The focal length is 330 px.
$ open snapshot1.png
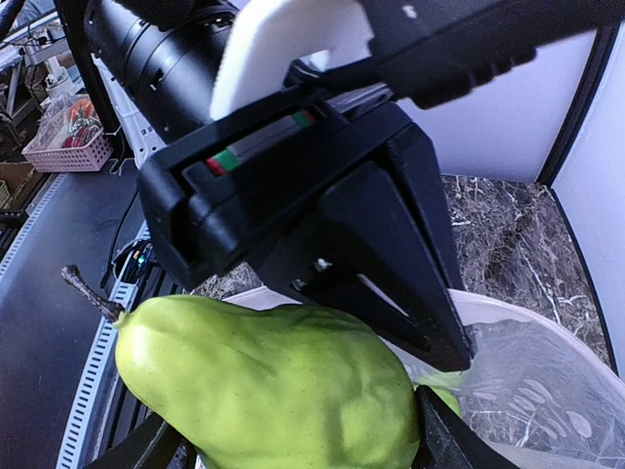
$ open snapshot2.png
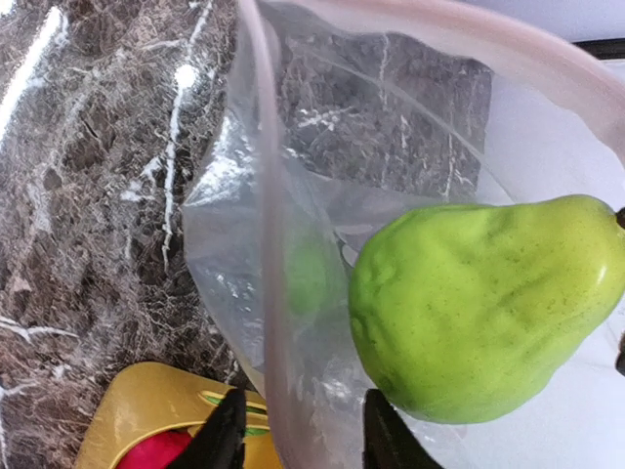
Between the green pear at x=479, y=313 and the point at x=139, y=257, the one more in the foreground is the green pear at x=479, y=313.
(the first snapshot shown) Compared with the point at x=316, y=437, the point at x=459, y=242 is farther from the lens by 18.0in.
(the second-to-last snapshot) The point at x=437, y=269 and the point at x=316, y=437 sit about 2.2in from each other.
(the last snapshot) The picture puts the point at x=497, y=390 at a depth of 3.0in.
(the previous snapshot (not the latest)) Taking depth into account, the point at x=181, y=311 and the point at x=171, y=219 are 0.9in apart.
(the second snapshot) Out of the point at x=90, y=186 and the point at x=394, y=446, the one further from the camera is the point at x=90, y=186.
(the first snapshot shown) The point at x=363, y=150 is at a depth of 3.2in.
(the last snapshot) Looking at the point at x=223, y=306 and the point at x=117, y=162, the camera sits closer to the point at x=117, y=162.
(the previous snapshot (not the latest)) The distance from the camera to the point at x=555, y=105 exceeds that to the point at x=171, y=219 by 17.5in.
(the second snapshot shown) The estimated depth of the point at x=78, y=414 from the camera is 8.8in.
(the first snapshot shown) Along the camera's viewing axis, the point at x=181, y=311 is 2.9in out.
